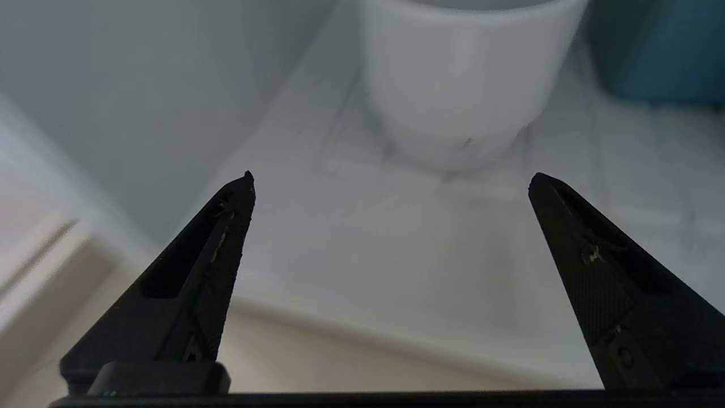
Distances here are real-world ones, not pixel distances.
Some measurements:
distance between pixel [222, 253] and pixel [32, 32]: 4.6 inches
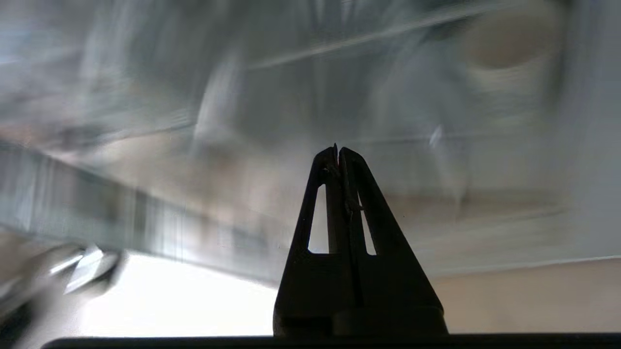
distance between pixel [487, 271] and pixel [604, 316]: 3.6 inches
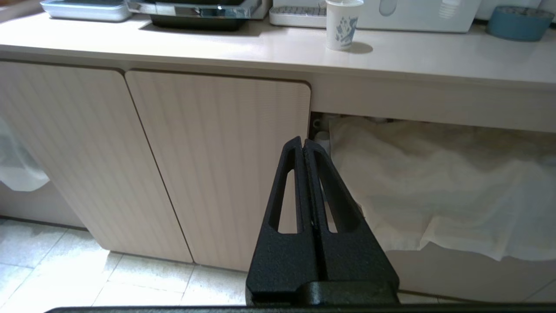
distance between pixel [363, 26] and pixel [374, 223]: 21.0 inches
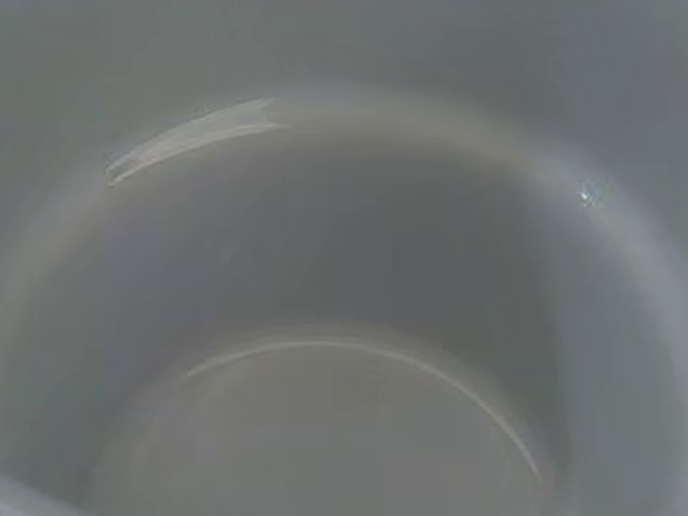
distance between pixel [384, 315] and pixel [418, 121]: 0.9 inches
